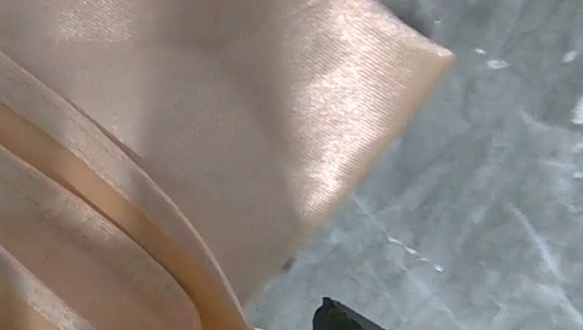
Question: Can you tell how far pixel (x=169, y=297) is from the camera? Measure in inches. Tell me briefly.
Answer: 5.4 inches or so.

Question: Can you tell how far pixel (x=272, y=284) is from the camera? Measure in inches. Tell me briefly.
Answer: 6.5 inches or so.

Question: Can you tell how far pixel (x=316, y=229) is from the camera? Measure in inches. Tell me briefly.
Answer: 6.3 inches or so.

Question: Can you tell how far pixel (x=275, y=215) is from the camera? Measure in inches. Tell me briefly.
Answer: 5.8 inches or so.

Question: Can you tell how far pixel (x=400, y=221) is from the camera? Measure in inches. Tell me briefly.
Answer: 6.6 inches or so.

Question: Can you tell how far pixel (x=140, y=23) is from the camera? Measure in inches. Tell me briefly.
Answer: 4.9 inches or so.

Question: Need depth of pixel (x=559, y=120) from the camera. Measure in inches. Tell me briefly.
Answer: Roughly 6.7 inches.

